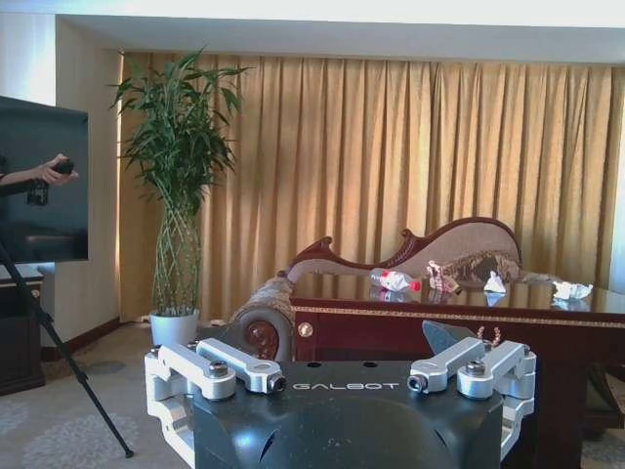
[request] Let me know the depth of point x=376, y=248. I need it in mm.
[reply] I'd estimate 3289 millimeters.
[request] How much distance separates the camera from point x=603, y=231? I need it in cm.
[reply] 320.1 centimeters.
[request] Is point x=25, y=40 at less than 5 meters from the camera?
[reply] yep
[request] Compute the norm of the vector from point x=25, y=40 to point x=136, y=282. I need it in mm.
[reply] About 1905 millimeters, straight-line.
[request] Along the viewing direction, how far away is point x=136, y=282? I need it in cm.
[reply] About 334.8 centimeters.
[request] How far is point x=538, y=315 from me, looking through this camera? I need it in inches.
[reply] Approximately 43.8 inches.
